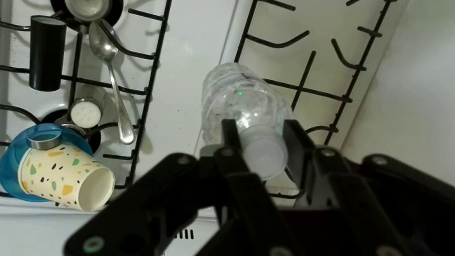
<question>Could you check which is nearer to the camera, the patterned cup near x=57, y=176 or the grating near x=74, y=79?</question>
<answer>The patterned cup</answer>
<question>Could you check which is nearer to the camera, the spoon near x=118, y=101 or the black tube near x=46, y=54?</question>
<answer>The black tube</answer>
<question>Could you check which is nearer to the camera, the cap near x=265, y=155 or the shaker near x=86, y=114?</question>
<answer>The cap</answer>
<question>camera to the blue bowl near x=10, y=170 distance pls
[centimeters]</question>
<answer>About 42.2 cm</answer>
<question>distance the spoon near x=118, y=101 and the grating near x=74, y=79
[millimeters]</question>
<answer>About 73 mm</answer>
